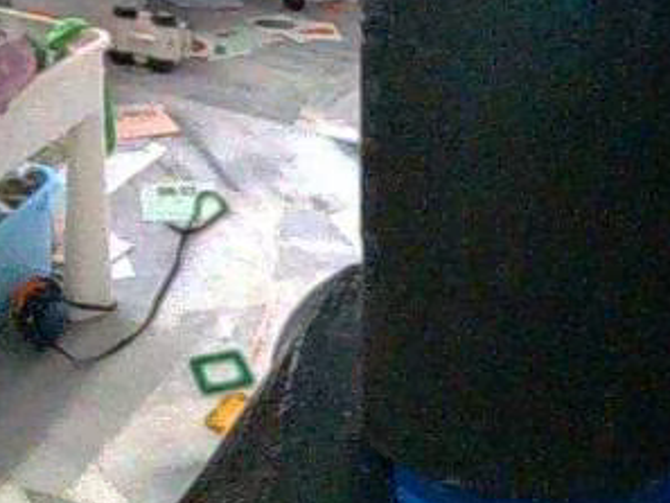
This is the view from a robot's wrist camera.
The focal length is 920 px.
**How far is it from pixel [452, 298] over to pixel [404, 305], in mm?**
4 millimeters.

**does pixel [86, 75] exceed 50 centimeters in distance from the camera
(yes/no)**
Yes.

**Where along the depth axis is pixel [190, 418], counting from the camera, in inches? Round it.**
45 inches.

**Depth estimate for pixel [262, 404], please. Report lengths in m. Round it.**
0.08 meters.

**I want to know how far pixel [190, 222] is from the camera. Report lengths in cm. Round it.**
150 centimeters.

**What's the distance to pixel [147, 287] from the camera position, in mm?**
1350 millimeters.

